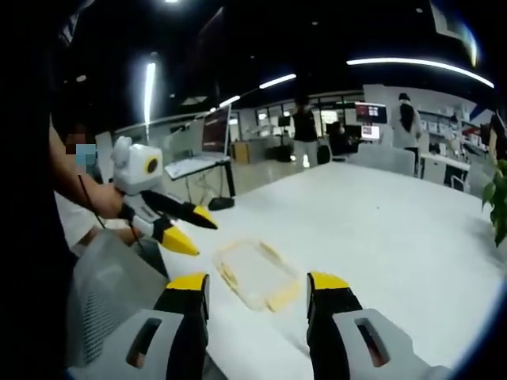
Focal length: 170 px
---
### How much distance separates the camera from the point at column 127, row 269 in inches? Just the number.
8.4

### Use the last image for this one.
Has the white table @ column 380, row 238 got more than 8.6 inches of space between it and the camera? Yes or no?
Yes

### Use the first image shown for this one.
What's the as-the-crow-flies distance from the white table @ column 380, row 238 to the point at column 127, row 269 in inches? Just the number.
21.8

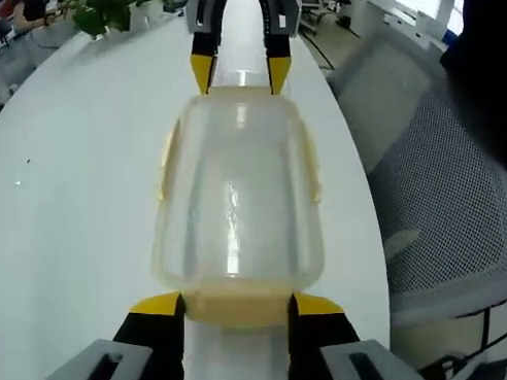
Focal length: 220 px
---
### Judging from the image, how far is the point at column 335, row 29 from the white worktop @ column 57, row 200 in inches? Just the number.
154.7

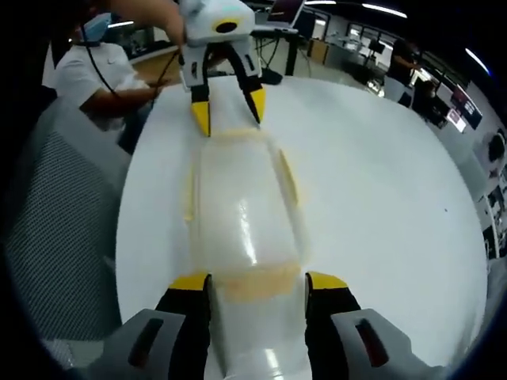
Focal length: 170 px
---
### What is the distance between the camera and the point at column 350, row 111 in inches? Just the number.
12.7

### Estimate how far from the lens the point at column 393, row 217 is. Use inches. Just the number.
7.1

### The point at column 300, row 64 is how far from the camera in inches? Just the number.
115.5

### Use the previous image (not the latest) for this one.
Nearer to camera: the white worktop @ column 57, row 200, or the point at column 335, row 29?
white worktop @ column 57, row 200

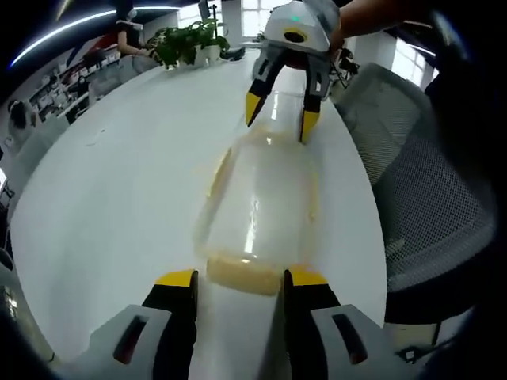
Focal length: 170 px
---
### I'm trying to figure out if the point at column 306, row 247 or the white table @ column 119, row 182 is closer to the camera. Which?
point at column 306, row 247

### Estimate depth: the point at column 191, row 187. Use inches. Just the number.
7.6

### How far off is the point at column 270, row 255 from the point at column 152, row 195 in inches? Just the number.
6.1

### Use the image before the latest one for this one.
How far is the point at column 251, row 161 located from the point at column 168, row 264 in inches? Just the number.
6.0

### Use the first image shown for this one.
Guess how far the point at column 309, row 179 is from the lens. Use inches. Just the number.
32.4

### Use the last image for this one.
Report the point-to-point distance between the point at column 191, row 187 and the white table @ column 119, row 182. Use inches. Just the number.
5.1

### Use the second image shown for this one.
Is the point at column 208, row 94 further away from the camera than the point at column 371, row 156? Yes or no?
No

